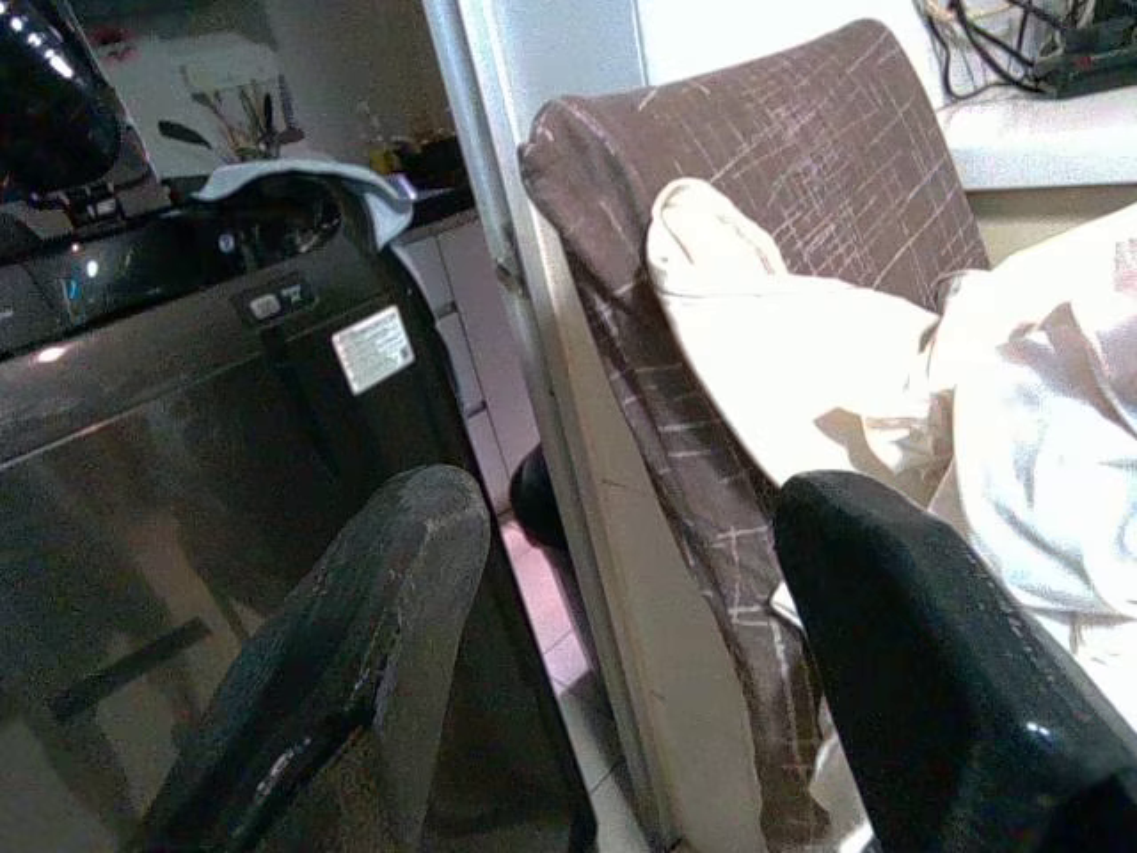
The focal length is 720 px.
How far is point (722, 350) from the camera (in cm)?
31.4
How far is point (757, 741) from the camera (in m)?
0.40
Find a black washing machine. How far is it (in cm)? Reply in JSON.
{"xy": [215, 462], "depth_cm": 46.0}
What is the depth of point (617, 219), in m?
0.33
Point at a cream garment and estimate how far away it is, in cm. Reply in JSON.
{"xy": [800, 356], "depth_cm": 33.4}
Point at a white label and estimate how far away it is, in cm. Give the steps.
Pixel: (370, 347)
Endpoints: (342, 366), (407, 334)
Apparent span = sqrt((407 - 342)**2 + (366 - 334)**2) = 72 px
Actual span ~ 5.6 cm
Depth = focal length * actual span / apparent span = 720 * 5.6 / 72 = 56.0 cm
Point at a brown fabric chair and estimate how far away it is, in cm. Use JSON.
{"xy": [747, 198], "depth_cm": 38.2}
